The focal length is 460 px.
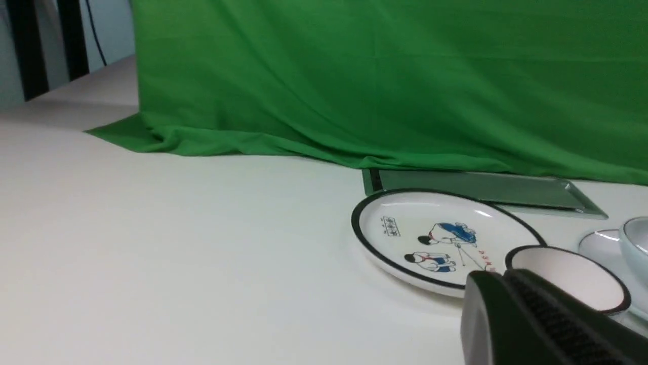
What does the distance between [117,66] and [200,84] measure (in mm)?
505

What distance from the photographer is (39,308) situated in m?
0.338

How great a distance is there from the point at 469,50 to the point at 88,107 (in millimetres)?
598

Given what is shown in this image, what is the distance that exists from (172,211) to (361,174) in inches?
9.85

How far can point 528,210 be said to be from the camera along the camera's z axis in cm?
55.9

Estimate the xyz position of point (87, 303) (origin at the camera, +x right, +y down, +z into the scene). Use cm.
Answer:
(-18.0, 8.7, 34.7)

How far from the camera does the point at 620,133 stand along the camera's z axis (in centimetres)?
63.8

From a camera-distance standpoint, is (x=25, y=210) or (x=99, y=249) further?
(x=25, y=210)

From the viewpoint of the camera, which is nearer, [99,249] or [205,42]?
[99,249]

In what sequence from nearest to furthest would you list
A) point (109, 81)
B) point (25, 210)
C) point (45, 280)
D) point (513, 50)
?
point (45, 280)
point (25, 210)
point (513, 50)
point (109, 81)

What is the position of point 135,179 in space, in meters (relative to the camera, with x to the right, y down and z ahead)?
(-0.223, -0.010, 0.540)

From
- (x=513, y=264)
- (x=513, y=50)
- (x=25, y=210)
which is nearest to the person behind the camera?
(x=513, y=264)

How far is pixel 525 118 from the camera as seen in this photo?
0.632 m

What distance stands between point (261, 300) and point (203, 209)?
16.2 cm

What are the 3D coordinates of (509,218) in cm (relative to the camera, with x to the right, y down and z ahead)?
(19.5, 3.2, 48.8)

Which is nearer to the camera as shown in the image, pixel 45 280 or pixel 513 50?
pixel 45 280

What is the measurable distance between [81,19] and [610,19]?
42.50 inches

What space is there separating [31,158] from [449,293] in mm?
516

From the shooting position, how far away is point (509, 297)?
0.100m

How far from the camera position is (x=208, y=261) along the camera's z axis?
0.408 meters

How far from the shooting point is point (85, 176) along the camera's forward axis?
0.534 metres

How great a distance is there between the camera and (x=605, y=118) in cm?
63.1

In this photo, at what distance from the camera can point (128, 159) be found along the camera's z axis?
58.7 cm
